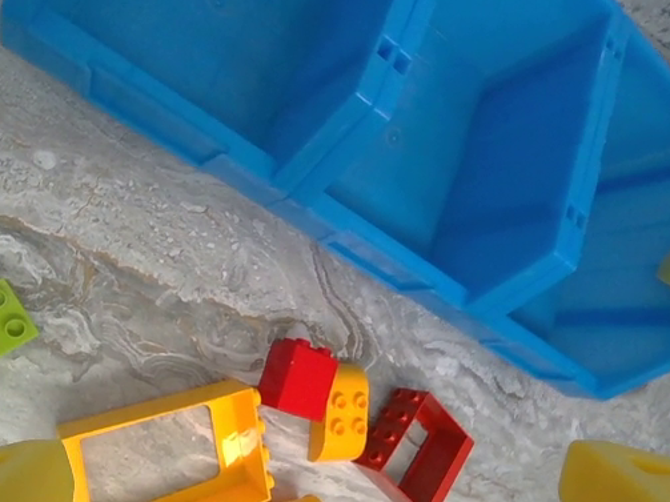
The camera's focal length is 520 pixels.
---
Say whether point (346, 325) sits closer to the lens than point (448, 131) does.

Yes.

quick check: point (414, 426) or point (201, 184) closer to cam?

Point (201, 184).

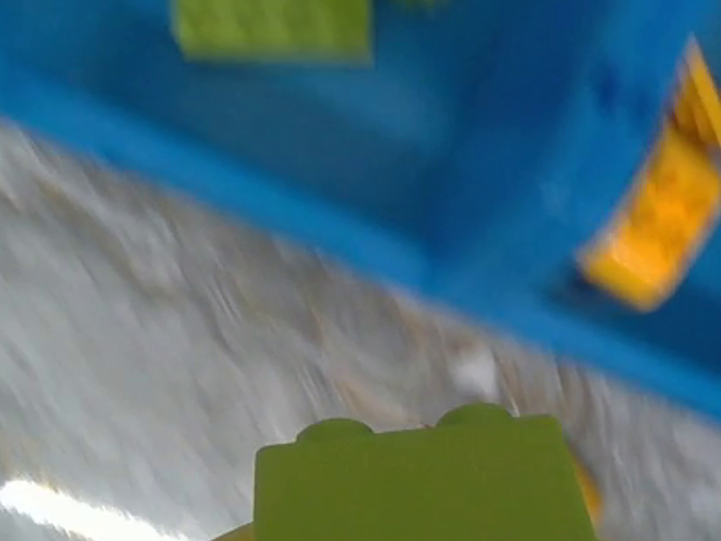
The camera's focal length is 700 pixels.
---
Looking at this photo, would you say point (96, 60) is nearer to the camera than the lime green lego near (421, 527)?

No.

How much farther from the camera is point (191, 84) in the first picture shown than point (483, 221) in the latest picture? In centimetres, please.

12 cm.

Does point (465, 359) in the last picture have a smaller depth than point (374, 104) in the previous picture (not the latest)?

No.

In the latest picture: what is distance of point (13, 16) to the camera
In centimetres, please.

About 18 cm.

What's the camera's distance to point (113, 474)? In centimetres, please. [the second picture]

About 27 cm.

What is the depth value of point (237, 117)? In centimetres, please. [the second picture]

About 26 cm.

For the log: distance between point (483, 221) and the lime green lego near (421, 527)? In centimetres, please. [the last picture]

About 14 cm.

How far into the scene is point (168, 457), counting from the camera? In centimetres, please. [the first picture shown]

About 28 cm.

